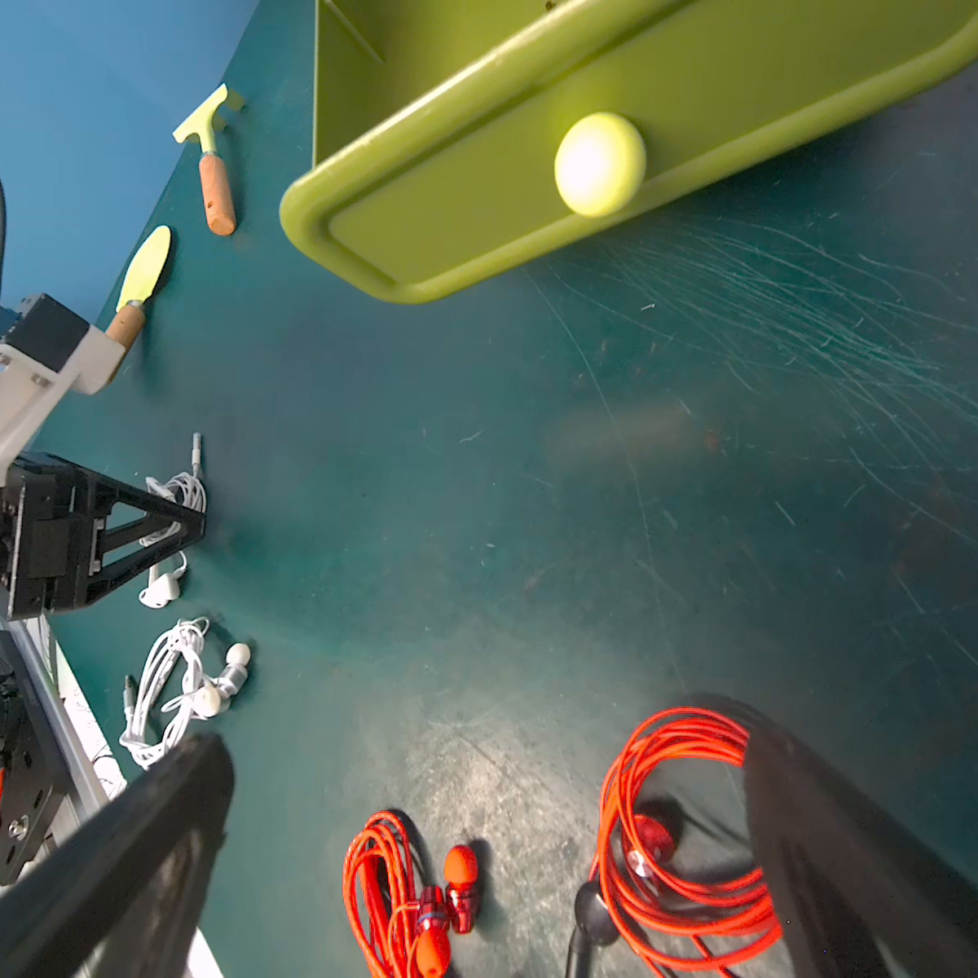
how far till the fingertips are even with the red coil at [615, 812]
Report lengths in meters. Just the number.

0.050

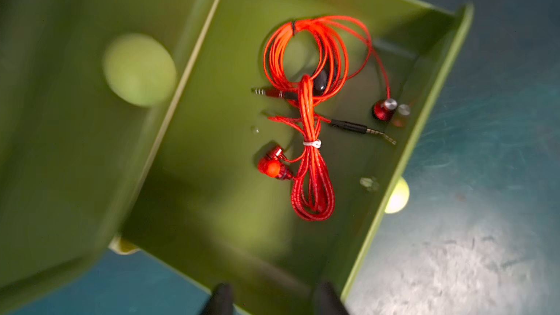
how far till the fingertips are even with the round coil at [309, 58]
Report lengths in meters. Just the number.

0.134

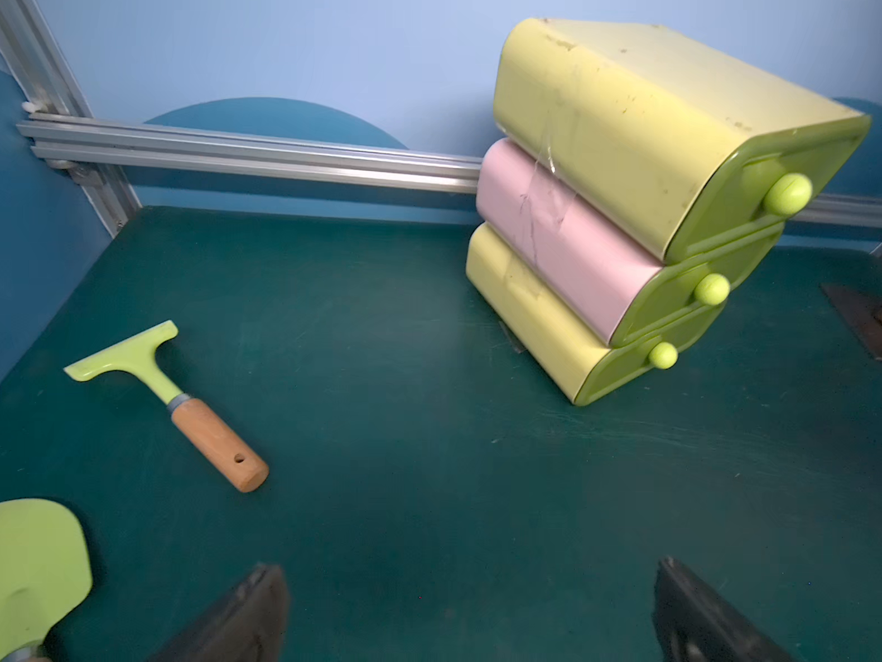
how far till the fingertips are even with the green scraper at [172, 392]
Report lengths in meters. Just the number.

0.165

